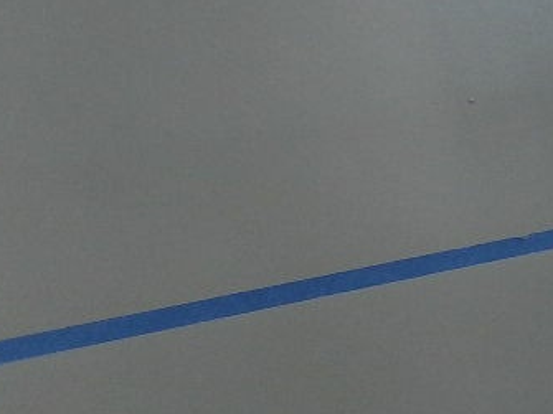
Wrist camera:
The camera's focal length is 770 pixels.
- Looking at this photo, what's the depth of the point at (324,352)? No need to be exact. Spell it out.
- thirty-seven centimetres
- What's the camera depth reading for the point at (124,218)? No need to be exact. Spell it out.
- thirty-seven centimetres
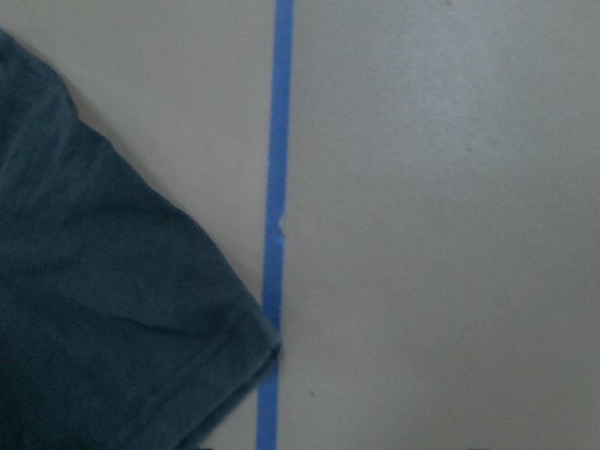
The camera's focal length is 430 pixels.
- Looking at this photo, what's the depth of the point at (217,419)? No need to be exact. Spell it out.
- twenty centimetres
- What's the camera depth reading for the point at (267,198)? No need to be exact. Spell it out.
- twenty-two centimetres
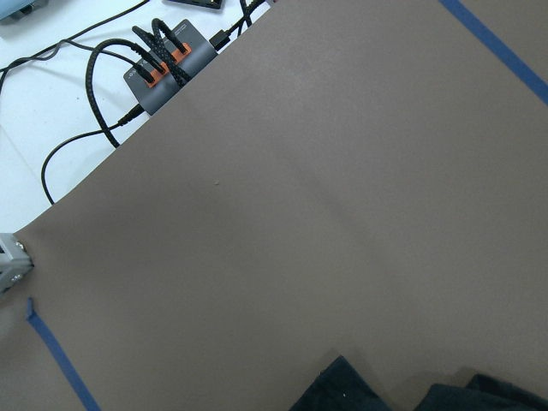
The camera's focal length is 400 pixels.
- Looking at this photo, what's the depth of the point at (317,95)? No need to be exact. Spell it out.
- thirty centimetres
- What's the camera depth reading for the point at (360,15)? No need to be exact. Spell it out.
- thirty centimetres
